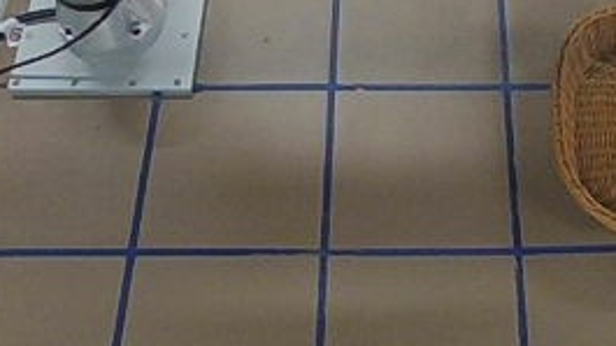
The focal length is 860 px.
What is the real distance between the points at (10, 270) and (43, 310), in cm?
7.1
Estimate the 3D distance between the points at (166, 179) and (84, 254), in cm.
13.4
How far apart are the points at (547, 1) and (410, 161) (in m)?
0.331
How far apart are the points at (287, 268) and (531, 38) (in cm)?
47.3
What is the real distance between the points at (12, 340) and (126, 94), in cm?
35.0
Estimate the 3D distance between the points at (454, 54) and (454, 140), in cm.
14.0
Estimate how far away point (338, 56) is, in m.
1.208
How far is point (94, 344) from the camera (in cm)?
100.7
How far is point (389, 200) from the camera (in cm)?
109.7
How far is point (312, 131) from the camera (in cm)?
114.8
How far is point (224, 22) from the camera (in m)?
1.242
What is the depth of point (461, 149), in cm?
113.3
